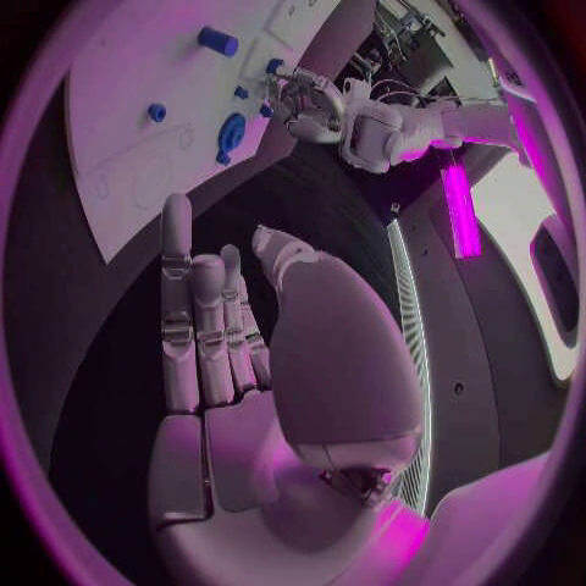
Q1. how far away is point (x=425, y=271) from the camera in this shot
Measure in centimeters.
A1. 159.2 cm

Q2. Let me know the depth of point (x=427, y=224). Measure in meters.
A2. 1.839 m

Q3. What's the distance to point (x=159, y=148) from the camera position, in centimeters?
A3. 12.7 cm

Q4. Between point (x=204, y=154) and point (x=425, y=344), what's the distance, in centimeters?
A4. 188.0 cm

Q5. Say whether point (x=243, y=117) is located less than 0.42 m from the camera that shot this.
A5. yes

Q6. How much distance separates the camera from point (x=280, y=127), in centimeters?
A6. 41.0 cm

